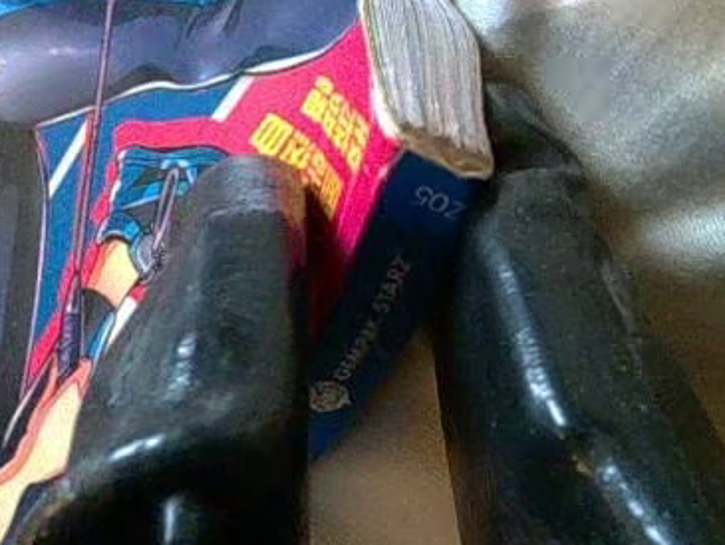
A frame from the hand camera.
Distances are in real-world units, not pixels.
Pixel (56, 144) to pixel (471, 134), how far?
Estimated: 105 mm.

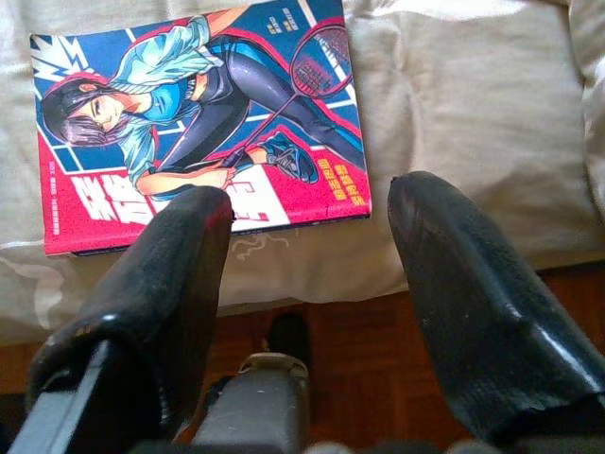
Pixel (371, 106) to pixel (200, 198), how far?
Estimated: 188 mm.

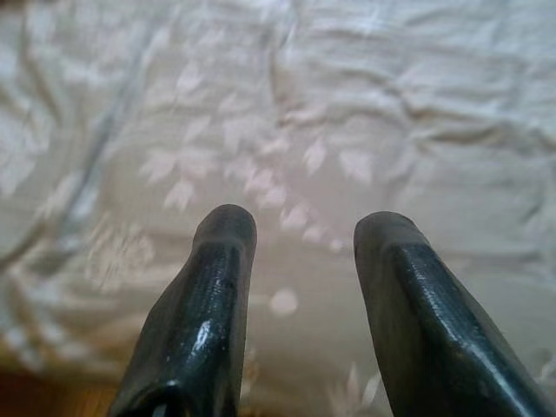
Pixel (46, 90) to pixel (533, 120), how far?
Estimated: 513 mm.

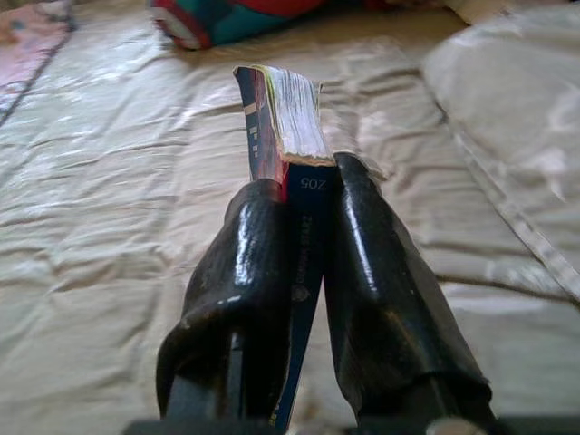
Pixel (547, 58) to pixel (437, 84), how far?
Estimated: 141 mm.

